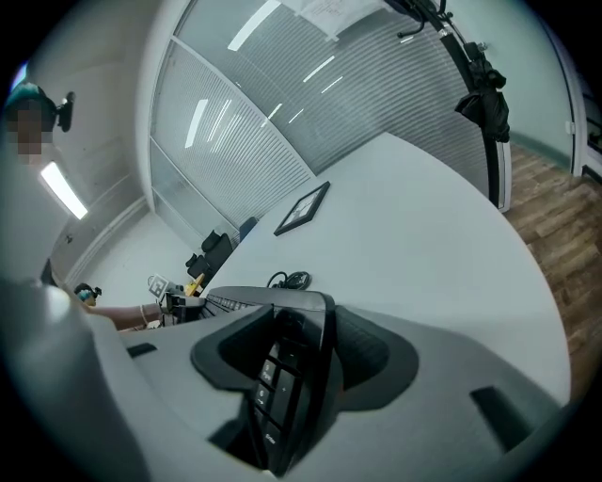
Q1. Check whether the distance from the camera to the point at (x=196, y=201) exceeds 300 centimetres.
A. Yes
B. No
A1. B

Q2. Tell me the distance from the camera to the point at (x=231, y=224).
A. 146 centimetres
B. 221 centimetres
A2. A

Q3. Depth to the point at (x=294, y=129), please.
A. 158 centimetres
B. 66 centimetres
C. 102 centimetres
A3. B

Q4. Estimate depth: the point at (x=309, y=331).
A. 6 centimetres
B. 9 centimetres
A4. B

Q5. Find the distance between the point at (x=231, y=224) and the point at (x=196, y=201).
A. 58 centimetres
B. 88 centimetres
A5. A

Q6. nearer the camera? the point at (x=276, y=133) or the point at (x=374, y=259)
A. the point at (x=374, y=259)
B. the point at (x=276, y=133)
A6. A

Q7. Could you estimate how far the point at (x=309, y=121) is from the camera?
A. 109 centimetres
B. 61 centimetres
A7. B

